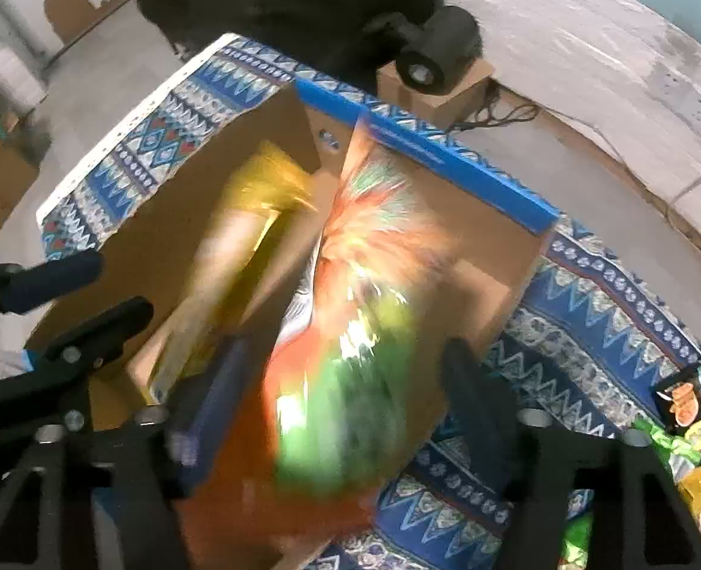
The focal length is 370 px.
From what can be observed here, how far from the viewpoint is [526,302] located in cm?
27.4

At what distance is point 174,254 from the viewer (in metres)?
0.27

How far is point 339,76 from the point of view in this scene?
26.27 inches

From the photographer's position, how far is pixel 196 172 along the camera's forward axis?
0.801 feet

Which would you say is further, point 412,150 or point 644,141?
point 644,141

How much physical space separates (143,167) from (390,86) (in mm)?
568

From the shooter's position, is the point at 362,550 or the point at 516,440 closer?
the point at 516,440

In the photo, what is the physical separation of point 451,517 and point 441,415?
13.3cm

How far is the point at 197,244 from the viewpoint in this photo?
28.6cm

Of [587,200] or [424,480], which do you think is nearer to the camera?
[424,480]

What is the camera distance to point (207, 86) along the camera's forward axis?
401 millimetres

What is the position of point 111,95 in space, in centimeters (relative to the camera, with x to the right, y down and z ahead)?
(-92.7, -71.3, 107.2)

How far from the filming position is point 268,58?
1.300 ft

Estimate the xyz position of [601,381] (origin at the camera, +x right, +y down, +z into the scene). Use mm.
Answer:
(203, 83, 243)

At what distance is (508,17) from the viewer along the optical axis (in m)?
0.59

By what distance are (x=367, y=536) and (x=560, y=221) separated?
0.983 feet

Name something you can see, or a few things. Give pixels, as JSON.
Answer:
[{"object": "blurred orange bag", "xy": [352, 343]}]

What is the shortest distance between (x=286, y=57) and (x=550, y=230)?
38.6cm
